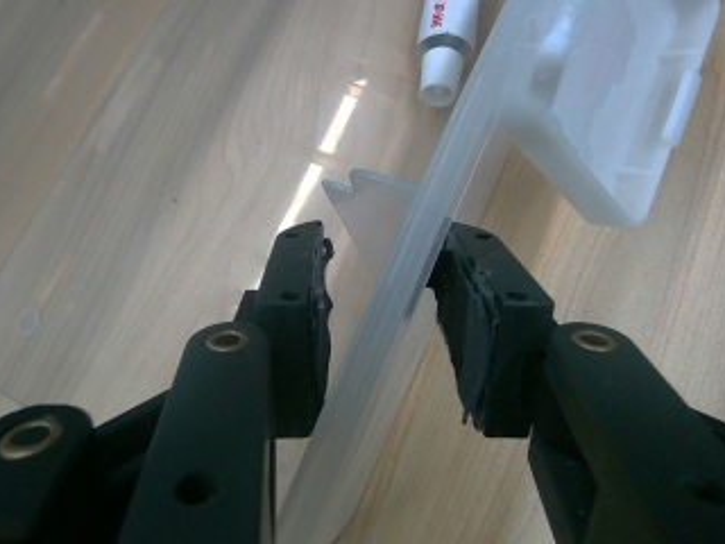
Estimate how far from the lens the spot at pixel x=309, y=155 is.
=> approx. 0.195 m
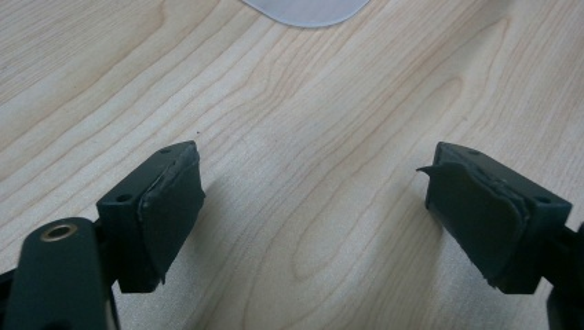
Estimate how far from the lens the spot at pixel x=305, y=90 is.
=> approx. 0.122 m
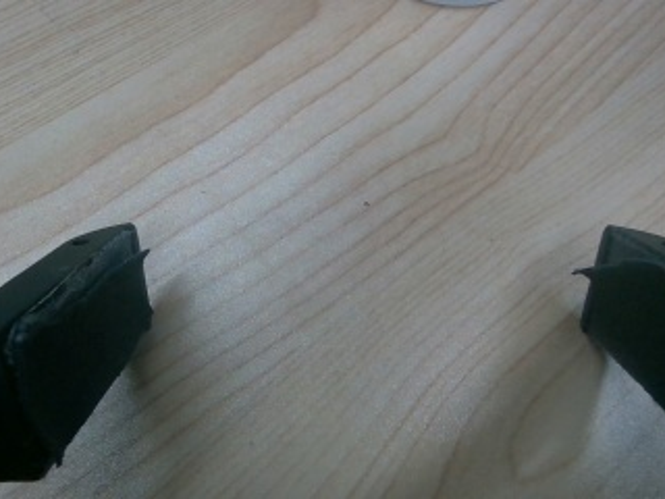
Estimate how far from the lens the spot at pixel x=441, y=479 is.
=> approx. 0.084 m
